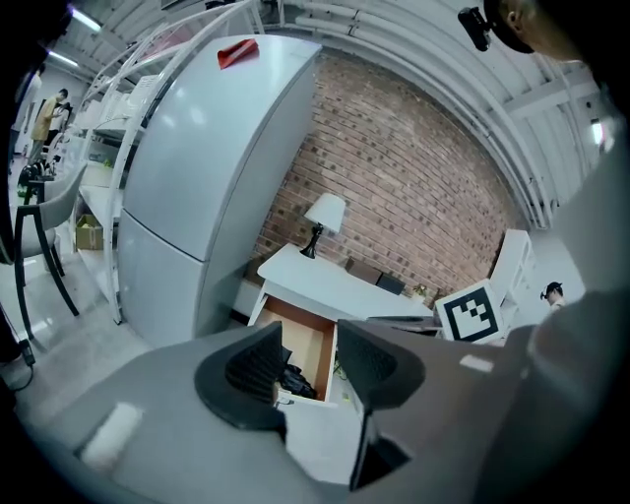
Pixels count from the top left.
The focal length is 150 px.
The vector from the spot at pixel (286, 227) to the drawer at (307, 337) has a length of 68 centimetres.
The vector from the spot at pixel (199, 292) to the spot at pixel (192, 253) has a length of 15 centimetres.
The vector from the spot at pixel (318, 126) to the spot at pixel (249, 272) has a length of 116 centimetres.
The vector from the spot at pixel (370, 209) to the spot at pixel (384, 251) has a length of 32 centimetres.
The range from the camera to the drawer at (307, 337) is 56 centimetres.
